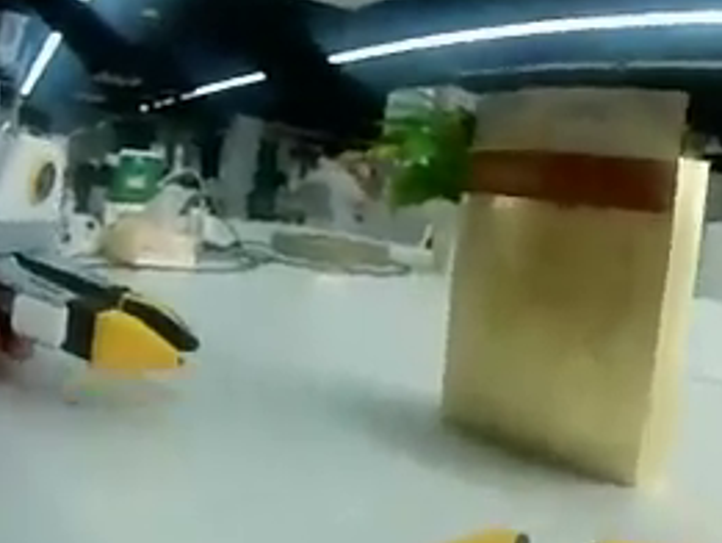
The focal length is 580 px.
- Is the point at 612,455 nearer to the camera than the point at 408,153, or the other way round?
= point at 612,455
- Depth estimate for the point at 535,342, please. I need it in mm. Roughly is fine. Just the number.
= 270
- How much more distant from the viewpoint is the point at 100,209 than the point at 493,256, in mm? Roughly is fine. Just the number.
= 581
